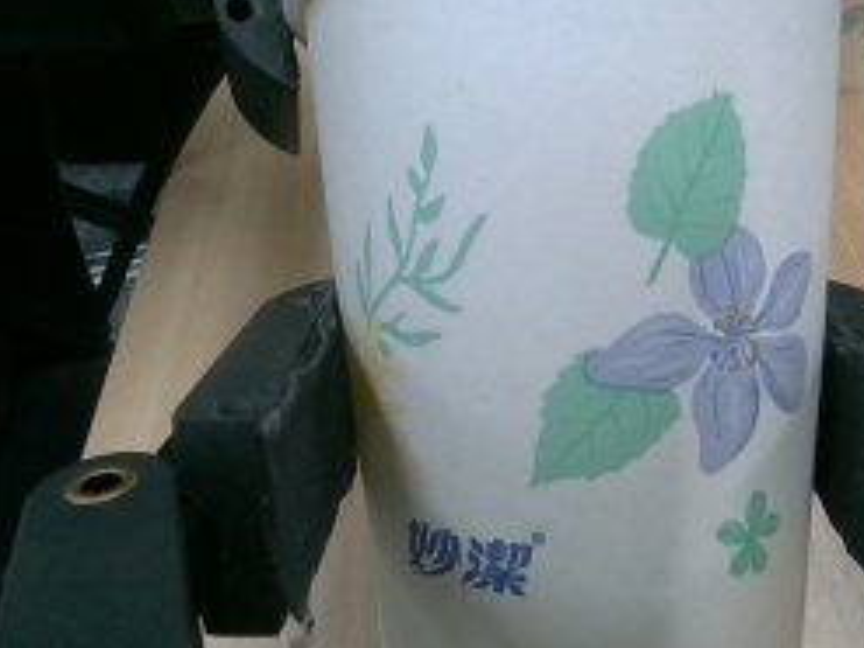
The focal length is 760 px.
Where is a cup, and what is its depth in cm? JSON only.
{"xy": [564, 29], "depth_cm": 6.4}
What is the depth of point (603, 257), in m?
0.068
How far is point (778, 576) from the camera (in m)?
0.081
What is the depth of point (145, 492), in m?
0.062
